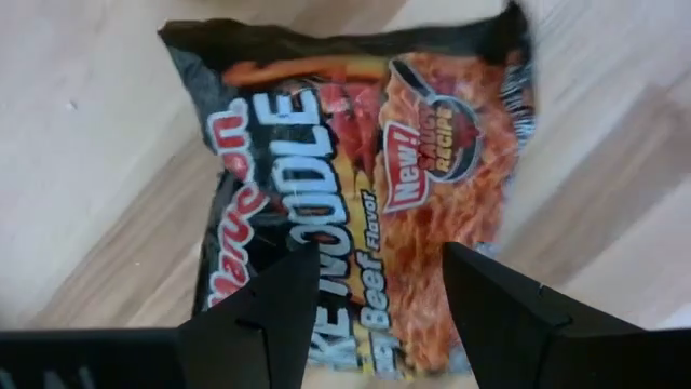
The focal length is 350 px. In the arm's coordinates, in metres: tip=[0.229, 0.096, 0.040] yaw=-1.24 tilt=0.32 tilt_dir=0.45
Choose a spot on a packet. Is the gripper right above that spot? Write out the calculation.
Packet: at (368, 130)
Spot straight below the gripper: (381, 259)
Error right in the picture ≈ -0.004 m
Error up in the picture ≈ 0.038 m
Picture right, in the arm's axes = (cos(yaw), sin(yaw)) = (cos(-1.24), sin(-1.24)) = (0.325, -0.946)
Picture up, in the arm's axes = (-sin(yaw), cos(yaw)) = (0.946, 0.325)
Move = error right × picture right + error up × picture up = -0.004 × (0.325, -0.946) + 0.038 × (0.946, 0.325) = (0.035, 0.016) m
New position = tip + move = (0.229, 0.096) + (0.035, 0.016) = (0.264, 0.112) m
Distance to move = √(0.035² + 0.016²) = 0.038 m
Lined up (within 0.02 m)? 0.038 ≥ 0.02, so no
